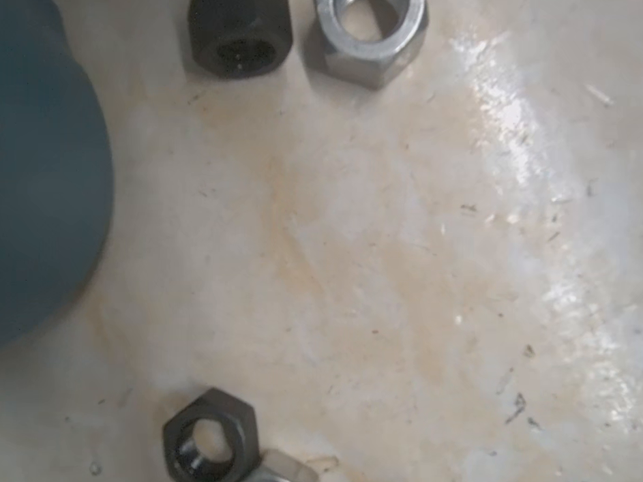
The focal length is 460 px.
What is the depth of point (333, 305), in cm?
11.3
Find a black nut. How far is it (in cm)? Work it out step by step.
Position in the image: (238, 15)
Edges: (189, 31), (290, 17)
Apparent span = sqrt((290 - 189)^2 + (31 - 17)^2) = 102 px
True span ≈ 2.2 cm
Depth = focal length * true span / apparent span = 460 * 2.2 / 102 = 9.9 cm
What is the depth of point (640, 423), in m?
0.11
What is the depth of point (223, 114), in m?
0.11
